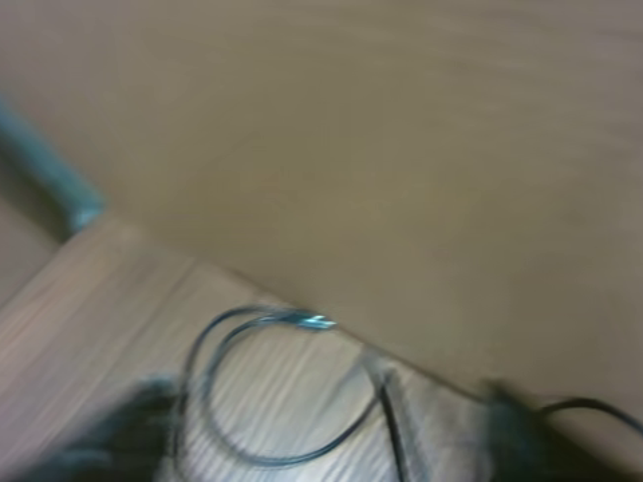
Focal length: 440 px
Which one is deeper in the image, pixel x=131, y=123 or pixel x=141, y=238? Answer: Pixel x=141, y=238.
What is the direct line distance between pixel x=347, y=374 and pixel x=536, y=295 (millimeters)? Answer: About 237mm.
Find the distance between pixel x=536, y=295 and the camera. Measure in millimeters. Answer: About 185mm.
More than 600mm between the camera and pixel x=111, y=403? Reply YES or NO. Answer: NO.
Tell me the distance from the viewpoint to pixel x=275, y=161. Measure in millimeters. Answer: About 216mm.
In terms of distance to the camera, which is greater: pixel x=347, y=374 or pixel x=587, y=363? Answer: Pixel x=347, y=374.
